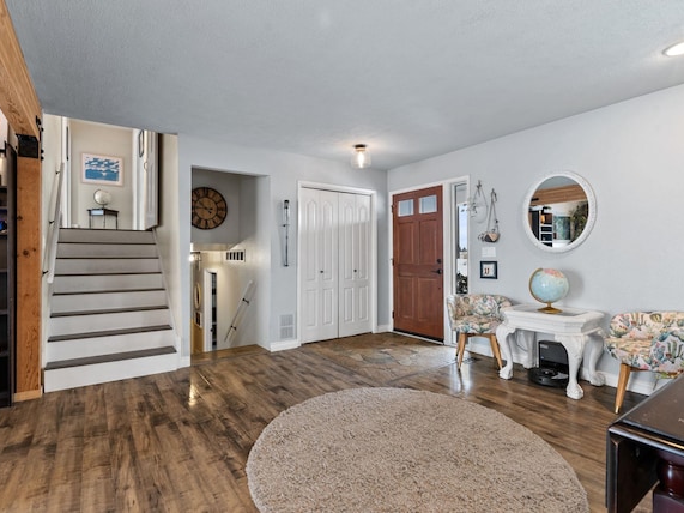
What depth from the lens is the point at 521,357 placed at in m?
4.14

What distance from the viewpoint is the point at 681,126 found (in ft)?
10.1

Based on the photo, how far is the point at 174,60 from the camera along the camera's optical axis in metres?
2.56

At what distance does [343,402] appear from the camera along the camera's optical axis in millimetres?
3085

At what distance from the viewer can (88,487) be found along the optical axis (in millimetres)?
1966

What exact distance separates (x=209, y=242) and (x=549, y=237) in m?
4.49

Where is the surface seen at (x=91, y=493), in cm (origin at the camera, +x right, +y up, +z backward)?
(-128, -121, -192)

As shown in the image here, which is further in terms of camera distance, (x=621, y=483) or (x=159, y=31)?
(x=159, y=31)

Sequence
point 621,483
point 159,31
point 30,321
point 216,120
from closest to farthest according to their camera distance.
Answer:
point 621,483 → point 159,31 → point 30,321 → point 216,120

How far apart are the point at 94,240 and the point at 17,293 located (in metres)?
2.54

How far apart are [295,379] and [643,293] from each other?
10.4ft

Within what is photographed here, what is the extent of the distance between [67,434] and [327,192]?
389cm

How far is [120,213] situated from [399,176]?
5.21 metres

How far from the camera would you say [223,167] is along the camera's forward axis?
14.7 feet

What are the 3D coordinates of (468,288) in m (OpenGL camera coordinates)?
(1.56, -0.39, -4.71)

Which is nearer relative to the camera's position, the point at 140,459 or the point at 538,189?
the point at 140,459

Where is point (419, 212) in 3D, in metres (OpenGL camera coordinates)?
(1.09, 0.62, -5.38)

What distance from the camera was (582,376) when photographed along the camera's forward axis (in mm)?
3626

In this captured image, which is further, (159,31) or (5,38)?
(159,31)

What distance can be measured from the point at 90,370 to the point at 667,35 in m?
5.08

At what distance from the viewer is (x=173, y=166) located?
14.3 ft

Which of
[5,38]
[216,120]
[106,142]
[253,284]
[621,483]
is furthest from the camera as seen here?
[106,142]

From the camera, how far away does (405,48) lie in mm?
2448
